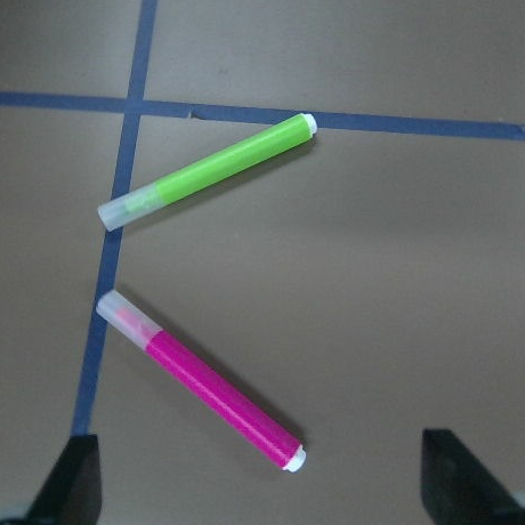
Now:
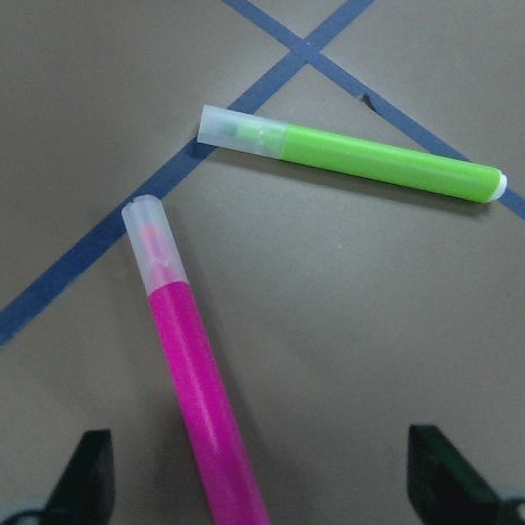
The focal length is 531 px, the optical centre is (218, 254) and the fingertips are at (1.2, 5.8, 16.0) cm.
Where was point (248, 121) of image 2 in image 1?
[130, 199]
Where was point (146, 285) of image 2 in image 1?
[140, 346]
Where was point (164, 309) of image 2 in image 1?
[159, 355]
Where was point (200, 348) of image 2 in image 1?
[194, 367]
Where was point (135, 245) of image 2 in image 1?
[118, 327]
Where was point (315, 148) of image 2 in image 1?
[183, 185]
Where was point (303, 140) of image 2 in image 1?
[171, 187]
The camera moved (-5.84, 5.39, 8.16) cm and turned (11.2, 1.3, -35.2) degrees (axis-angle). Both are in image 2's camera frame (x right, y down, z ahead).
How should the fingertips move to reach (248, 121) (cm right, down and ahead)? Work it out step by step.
Same point in image 1: (130, 199)
Lens distortion: small
Corrected for the turn = (130, 199) rotated by (-11.2, -1.3, 35.2) degrees = (136, 253)
Shift in y = 253 − 121 = 132 px
Pixels from centre = 253 − 254 = -1 px
Depth = (focal length × move down − pixels from centre × move ahead) ÷ shift = (531 × 5.39 − (-1) × 8.16) ÷ 132 = (2862.09 − (-8.16)) ÷ 132 = 2870.25 ÷ 132 = 21.7 cm
Right of the camera = (x − centre x) × depth ÷ focal length = (248 − 218) × 21.7 ÷ 531 = 1.2 cm
Down from the camera = (y − centre y) × depth ÷ focal length = (121 − 254) × 21.7 ÷ 531 = -5.4 cm
Offset = (right, down, depth) − fingertips = (1.2, -5.4, 21.7) − (1.2, 5.8, 16.0) = (0.0, -11.2, 5.7) cm
Would closing now pinch that exact spot? no
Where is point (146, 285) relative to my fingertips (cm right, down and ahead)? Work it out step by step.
Same point in image 1: (140, 346)
Lens distortion: small
Corrected for the turn = (140, 346) rotated by (-11.2, -1.3, 35.2) degrees = (52, 382)
Shift in y = 382 − 285 = 97 px
Pixels from centre = 382 − 254 = 128 px
Depth = (focal length × move down − pixels from centre × move ahead) ÷ shift = (531 × 5.39 − 128 × 8.16) ÷ 97 = (2862.09 − 1044.48) ÷ 97 = 1817.61 ÷ 97 = 18.7 cm
Right of the camera = (x − centre x) × depth ÷ focal length = (146 − 218) × 18.7 ÷ 531 = -2.5 cm
Down from the camera = (y − centre y) × depth ÷ focal length = (285 − 254) × 18.7 ÷ 531 = 1.1 cm
Offset = (right, down, depth) − fingertips = (-2.5, 1.1, 18.7) − (1.2, 5.8, 16.0) = (-3.7, -4.7, 2.7) cm
Would closing now pinch that exact spot? no
